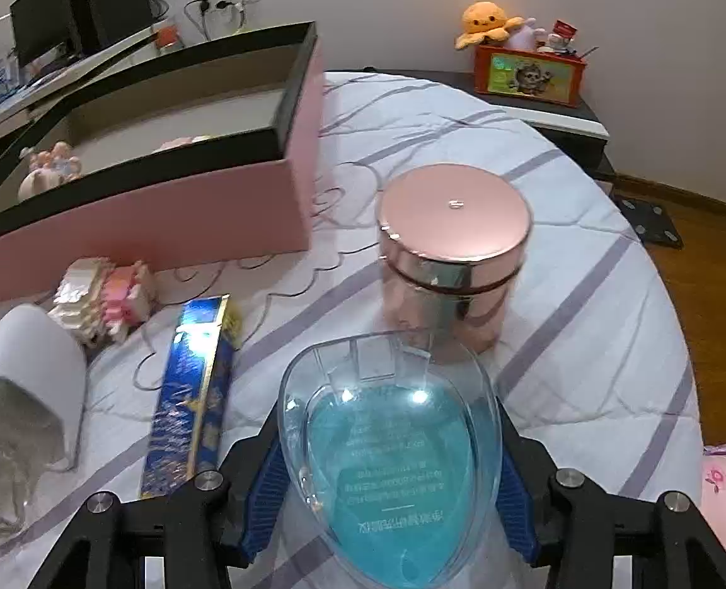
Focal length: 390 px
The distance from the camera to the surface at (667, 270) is 105 centimetres.
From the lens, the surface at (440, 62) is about 114 centimetres away.
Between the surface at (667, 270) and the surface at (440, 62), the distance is 107 centimetres.
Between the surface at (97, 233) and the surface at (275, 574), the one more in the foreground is the surface at (275, 574).
